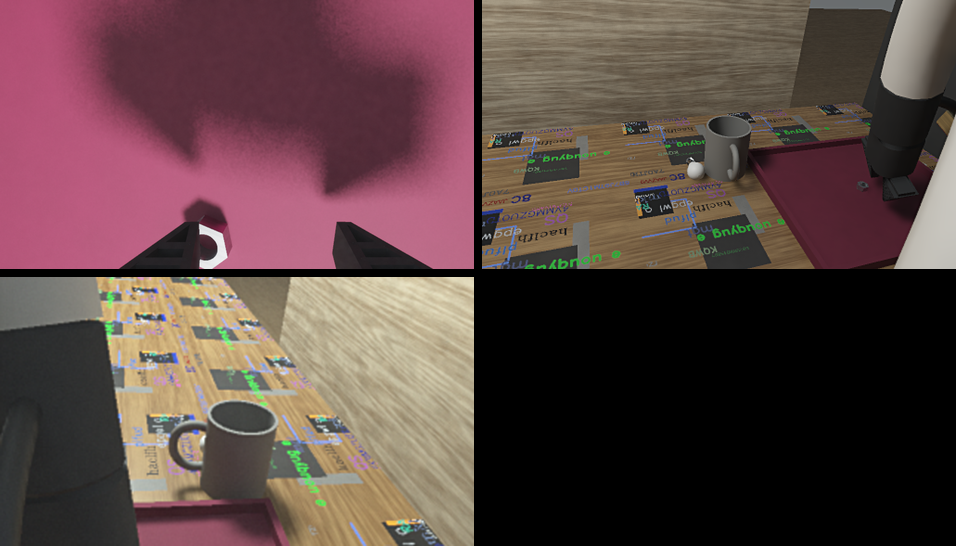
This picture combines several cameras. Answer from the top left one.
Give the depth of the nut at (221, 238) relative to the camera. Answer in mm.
Around 136 millimetres.
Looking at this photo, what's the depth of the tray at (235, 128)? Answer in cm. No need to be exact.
Around 14 centimetres.
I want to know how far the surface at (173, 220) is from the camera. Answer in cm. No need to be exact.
It's roughly 15 centimetres from the lens.
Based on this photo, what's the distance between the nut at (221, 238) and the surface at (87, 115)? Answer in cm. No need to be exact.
Roughly 7 centimetres.
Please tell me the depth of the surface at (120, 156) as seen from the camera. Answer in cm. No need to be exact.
15 centimetres from the camera.
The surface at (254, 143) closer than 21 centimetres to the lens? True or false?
true
